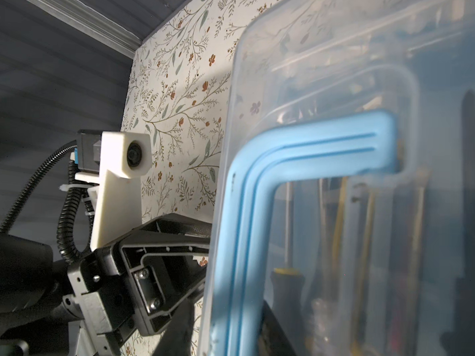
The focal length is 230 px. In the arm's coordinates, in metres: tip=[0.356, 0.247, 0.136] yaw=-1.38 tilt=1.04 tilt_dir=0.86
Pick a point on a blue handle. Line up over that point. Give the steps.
Blue handle: at (314, 142)
Spot straight below the gripper: (339, 283)
Offset right in the picture ≈ 0.049 m (measured parallel to the ground, though from here the point appears left of the landing spot)
Offset up in the picture ≈ 0.054 m
Picture right, in the arm's axes = (cos(yaw), sin(yaw)) = (cos(-1.38), sin(-1.38)) = (0.190, -0.982)
Picture up, in the arm's axes = (-sin(yaw), cos(yaw)) = (0.982, 0.190)
Move = offset right × picture right + offset up × picture up = 0.049 × (0.190, -0.982) + 0.054 × (0.982, 0.190) = (0.062, -0.038) m
Target = tip + move = (0.356, 0.247) + (0.062, -0.038) = (0.418, 0.209) m
Distance to move = √(0.062² + (-0.038)²) = 0.073 m
Already lined up (within 0.02 m)? 0.073 ≥ 0.02, so no
